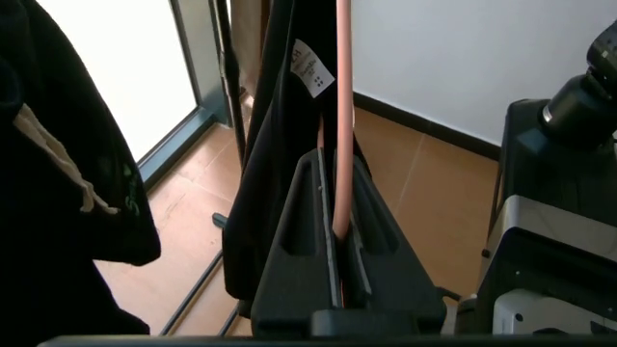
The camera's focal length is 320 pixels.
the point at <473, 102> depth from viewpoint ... 4.5 feet
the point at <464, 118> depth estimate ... 4.8 feet
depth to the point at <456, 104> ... 4.6 feet
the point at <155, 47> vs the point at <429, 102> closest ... the point at <155, 47>
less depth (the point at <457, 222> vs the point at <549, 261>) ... the point at <549, 261>
